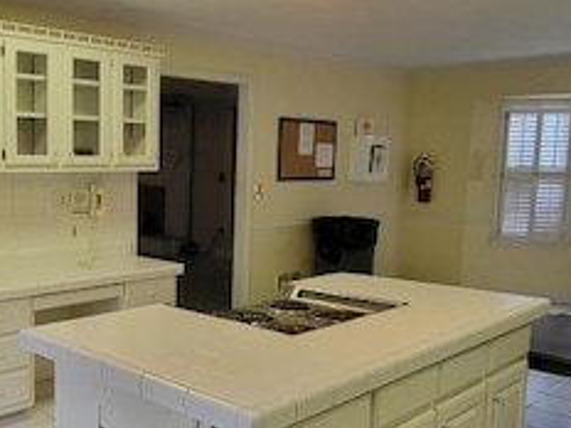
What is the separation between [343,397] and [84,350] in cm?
70

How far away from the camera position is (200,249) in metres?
9.17

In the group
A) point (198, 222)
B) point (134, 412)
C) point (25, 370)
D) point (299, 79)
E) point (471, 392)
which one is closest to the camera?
point (134, 412)

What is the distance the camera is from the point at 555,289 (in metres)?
7.25

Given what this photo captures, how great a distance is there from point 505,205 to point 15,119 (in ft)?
16.9

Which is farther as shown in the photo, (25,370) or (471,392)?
(25,370)

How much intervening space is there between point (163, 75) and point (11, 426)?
2534 millimetres

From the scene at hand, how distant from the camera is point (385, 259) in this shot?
745cm

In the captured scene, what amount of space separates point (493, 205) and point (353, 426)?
577cm

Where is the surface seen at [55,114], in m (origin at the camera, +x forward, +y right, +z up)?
(3.66, -1.26, 0.55)

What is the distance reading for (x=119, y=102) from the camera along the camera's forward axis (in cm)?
401

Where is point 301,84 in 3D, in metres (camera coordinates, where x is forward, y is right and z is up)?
(5.99, 0.09, 1.07)

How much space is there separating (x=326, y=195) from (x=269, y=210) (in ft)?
2.76

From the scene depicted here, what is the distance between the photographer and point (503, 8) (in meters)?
4.52

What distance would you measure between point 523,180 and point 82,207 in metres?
4.57

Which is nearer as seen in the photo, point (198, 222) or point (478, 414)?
point (478, 414)

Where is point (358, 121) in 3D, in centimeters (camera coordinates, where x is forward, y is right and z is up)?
(674, 61, 85)

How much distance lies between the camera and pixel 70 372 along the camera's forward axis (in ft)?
6.44

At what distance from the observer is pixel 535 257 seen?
7.27 metres

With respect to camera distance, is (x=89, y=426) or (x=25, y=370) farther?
(x=25, y=370)

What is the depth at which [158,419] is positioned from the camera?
5.76ft

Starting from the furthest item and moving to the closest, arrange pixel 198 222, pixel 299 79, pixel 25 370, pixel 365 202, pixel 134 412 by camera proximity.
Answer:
1. pixel 198 222
2. pixel 365 202
3. pixel 299 79
4. pixel 25 370
5. pixel 134 412

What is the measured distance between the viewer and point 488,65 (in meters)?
6.98
